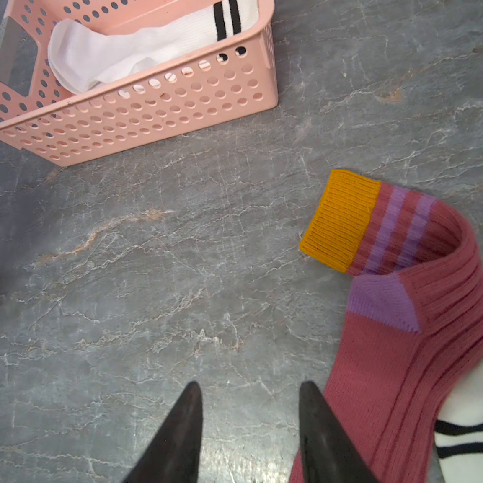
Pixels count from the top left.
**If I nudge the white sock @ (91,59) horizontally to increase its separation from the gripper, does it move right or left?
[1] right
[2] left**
[2] left

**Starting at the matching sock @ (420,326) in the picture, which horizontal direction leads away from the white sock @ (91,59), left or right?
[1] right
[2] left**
[1] right

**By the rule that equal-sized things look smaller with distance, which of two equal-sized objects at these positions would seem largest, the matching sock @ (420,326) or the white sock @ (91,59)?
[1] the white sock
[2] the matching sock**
[2] the matching sock

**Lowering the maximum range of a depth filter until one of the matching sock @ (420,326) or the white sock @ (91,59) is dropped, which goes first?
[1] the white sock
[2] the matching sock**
[1] the white sock

